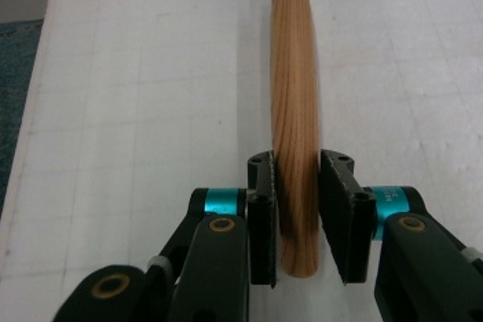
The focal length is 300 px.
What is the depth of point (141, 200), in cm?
11.7
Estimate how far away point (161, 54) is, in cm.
14.2
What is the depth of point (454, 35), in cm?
14.4
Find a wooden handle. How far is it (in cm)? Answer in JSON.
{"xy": [293, 106], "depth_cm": 10.0}
